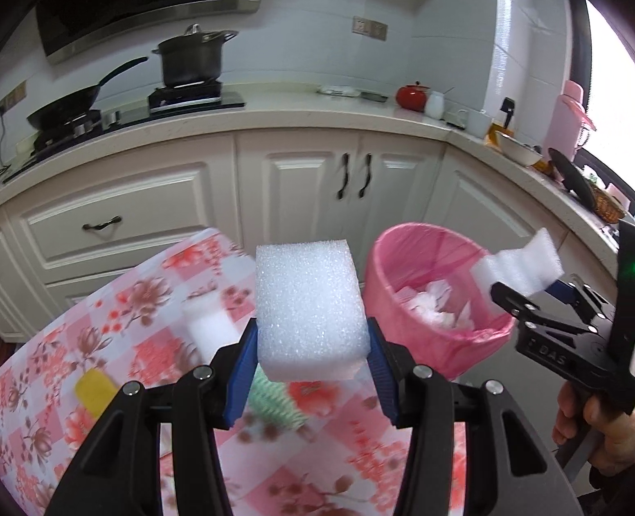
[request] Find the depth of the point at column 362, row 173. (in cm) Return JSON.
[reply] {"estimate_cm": 63.5}
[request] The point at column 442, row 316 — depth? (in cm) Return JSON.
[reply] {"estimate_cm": 36.2}
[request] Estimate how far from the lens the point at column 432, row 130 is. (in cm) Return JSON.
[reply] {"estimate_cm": 57.0}
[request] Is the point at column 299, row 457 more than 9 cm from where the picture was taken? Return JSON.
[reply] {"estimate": true}
